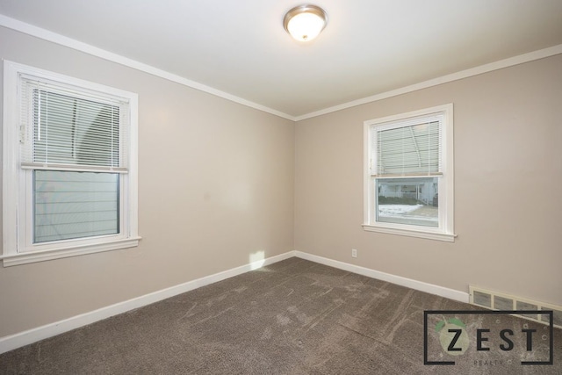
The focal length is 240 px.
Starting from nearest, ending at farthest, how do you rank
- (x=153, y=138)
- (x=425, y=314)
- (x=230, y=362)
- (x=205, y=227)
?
(x=230, y=362)
(x=425, y=314)
(x=153, y=138)
(x=205, y=227)

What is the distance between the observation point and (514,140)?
2.44m

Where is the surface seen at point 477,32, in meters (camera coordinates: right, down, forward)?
(1.69, -1.34, 2.04)

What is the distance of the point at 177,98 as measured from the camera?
288 cm

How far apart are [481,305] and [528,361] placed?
33.9 inches

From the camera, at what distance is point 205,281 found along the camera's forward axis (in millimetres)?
3127

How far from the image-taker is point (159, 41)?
2.20m

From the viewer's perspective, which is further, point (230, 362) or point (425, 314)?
point (425, 314)

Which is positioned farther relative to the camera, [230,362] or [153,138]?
[153,138]

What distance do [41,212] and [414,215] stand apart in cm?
408

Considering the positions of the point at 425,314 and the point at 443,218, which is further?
the point at 443,218

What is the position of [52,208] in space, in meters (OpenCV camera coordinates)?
(-2.08, 0.19, 2.15)

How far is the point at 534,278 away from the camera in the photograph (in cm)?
234

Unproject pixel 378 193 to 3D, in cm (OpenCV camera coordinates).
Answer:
(145, 9, 349)

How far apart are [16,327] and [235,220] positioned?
2.27 metres

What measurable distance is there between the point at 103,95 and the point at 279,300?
9.46 ft

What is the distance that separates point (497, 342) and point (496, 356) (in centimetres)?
22

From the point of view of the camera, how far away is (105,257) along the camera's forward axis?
2369 mm

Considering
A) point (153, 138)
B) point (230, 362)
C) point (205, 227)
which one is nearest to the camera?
point (230, 362)

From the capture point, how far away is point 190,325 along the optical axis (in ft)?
7.39

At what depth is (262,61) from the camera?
98.7 inches

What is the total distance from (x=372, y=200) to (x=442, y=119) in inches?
52.8

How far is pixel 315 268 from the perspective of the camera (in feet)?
12.5
